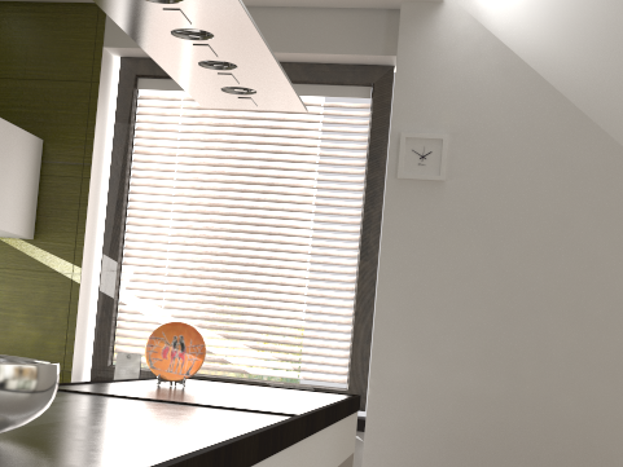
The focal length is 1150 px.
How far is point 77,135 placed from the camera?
4.86 m

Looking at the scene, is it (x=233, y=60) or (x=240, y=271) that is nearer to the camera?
(x=233, y=60)

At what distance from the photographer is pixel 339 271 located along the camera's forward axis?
191 inches

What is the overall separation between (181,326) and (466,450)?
59.1 inches

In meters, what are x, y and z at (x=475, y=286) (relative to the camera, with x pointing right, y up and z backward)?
(0.62, -0.20, -4.48)

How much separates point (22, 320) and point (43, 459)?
12.0 ft

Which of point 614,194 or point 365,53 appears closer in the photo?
point 614,194

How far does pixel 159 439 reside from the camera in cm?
168

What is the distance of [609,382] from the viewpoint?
14.4 ft

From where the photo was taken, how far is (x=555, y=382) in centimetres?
441

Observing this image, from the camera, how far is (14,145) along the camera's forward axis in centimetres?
455

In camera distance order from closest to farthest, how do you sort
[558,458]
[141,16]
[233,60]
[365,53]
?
1. [141,16]
2. [233,60]
3. [558,458]
4. [365,53]

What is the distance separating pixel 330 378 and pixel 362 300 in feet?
1.15

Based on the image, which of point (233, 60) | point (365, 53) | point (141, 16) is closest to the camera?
point (141, 16)

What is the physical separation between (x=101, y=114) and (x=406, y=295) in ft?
5.04

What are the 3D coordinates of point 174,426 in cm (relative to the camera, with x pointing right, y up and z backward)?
(-23, -33, -194)

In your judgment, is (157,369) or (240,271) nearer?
(157,369)

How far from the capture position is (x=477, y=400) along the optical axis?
4.43m

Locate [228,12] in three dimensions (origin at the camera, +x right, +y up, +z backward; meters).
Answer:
(-0.18, 0.48, -2.49)

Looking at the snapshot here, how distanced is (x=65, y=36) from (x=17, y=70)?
0.26m

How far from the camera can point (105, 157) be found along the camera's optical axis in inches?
198

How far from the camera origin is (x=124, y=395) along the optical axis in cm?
269

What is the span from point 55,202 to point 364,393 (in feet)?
5.04
